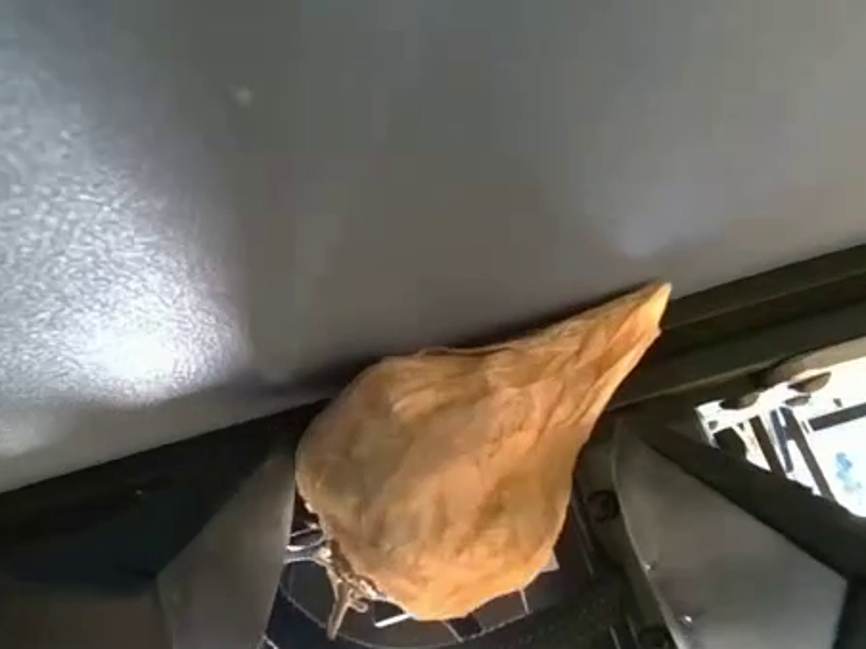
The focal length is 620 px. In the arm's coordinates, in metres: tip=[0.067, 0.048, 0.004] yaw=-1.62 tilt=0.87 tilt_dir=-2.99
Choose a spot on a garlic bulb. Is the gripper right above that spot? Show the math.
Garlic bulb: at (443, 469)
Where the gripper would land: (449, 451)
Gap right in the image: about -0.004 m
Gap up in the image: about 0.012 m, ignoring height (the point only appears below the landing spot because of the viewpoint)
Image right, in the arm's axes = (cos(yaw), sin(yaw)) = (cos(-1.62), sin(-1.62)) = (-0.049, -0.999)
Image up, in the arm's axes = (-sin(yaw), cos(yaw)) = (0.999, -0.049)
Move = gap right * image right + gap up * image up = -0.004 * (-0.049, -0.999) + 0.012 * (0.999, -0.049) = (0.012, 0.003) m
Target = tip + move = (0.067, 0.048) + (0.012, 0.003) = (0.079, 0.051) m
Length of the move = sqrt(0.012^2 + 0.003^2) = 0.012 m
Lined up (within 0.02 m)? 0.012 < 0.02, so yes
